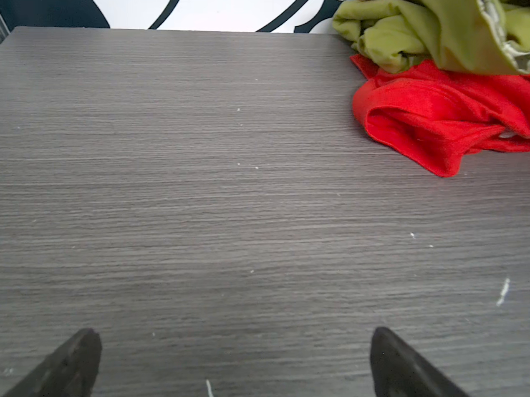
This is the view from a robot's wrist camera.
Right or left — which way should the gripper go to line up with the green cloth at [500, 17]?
right

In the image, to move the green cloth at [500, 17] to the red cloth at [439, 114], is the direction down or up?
down

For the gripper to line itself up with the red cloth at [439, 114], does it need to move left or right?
right

